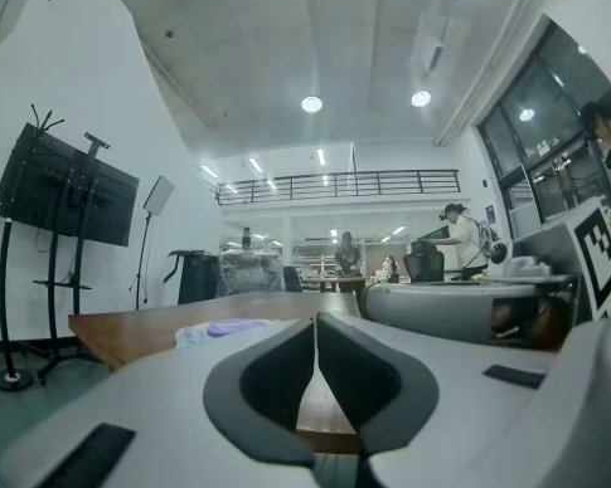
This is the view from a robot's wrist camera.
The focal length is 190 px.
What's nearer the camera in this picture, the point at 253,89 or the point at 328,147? the point at 253,89
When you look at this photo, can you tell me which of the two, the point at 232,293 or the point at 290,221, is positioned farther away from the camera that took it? the point at 290,221
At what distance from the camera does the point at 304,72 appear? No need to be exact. 3.6 m
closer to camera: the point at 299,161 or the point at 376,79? the point at 376,79
